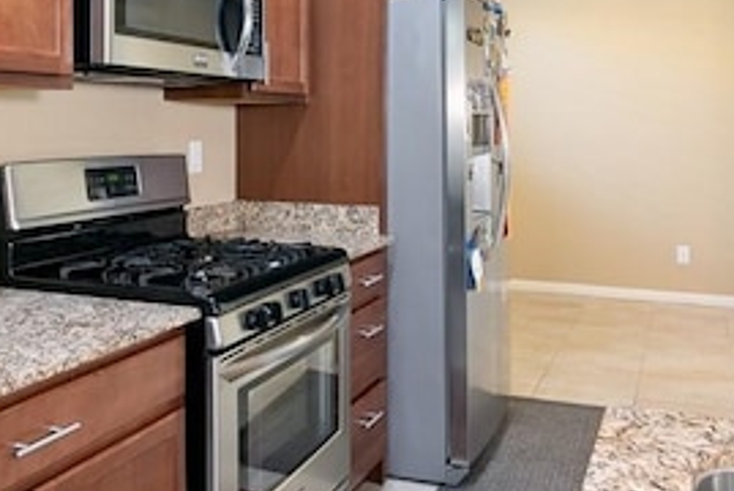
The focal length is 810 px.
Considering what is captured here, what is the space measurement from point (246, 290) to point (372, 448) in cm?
120

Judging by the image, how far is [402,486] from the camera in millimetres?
3085

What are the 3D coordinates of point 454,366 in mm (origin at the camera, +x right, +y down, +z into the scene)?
(317, 435, 3047)

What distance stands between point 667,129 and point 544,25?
1.18m

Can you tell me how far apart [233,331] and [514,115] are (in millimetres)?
4702

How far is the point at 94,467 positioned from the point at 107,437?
0.20ft

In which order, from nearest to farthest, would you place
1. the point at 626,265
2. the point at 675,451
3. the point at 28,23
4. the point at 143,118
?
1. the point at 675,451
2. the point at 28,23
3. the point at 143,118
4. the point at 626,265

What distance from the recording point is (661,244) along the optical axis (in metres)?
5.92

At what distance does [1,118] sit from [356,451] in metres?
1.53

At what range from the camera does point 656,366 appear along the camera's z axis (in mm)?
4505

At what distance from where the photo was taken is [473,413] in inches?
125

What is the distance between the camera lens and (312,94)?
3057mm

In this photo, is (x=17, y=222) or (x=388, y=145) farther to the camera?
(x=388, y=145)

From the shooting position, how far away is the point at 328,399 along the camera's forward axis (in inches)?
94.9

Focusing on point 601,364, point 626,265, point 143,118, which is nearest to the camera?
point 143,118

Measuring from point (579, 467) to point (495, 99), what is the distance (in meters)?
1.47

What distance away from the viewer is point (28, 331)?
1.63 m

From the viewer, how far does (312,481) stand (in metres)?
2.29

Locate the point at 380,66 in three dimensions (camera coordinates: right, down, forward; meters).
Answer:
(0.05, -0.66, 2.94)

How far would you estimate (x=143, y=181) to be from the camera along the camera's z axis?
2565 millimetres

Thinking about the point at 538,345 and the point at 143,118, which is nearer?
the point at 143,118

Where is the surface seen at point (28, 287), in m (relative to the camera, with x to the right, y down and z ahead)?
(-0.85, 0.10, 2.04)

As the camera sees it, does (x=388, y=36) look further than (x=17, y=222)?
Yes
